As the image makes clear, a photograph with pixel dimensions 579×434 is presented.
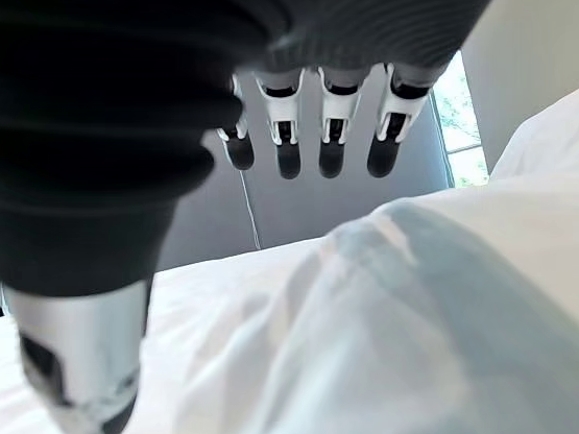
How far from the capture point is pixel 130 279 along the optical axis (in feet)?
0.21

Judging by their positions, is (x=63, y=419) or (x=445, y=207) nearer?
(x=63, y=419)

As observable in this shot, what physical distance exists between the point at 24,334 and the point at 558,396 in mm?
135

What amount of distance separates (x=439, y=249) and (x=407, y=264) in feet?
0.06

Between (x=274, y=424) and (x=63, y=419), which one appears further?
(x=274, y=424)

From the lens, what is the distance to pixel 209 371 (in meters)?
0.15

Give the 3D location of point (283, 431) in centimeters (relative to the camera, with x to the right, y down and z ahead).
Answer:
(-0.2, 7.4, 11.3)

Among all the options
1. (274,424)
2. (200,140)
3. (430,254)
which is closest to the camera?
(200,140)

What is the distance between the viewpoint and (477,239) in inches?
6.45

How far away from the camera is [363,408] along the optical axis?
4.15 inches

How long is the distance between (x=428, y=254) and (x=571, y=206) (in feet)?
0.28

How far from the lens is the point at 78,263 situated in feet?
0.19

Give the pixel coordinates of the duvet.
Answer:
(442, 351)

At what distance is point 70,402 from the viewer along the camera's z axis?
69 millimetres

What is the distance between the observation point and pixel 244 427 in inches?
4.93

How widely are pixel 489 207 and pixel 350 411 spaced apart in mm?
141

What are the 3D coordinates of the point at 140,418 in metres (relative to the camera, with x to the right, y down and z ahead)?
(-0.095, 0.129, 0.210)

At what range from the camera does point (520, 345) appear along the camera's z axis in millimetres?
110
